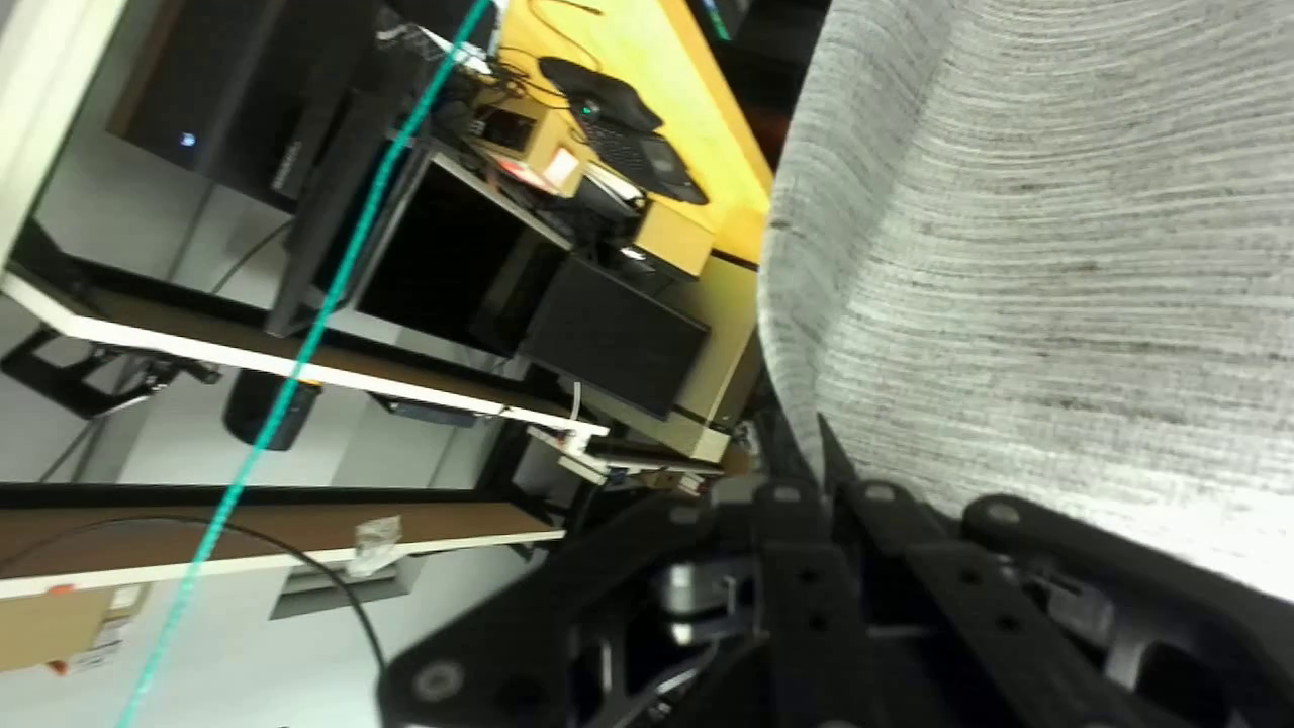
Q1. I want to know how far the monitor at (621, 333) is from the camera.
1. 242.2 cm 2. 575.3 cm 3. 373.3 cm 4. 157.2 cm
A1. 1. 242.2 cm

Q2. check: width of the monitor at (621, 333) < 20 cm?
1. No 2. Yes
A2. 1. No

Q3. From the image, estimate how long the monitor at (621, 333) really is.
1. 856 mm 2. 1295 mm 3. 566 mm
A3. 3. 566 mm

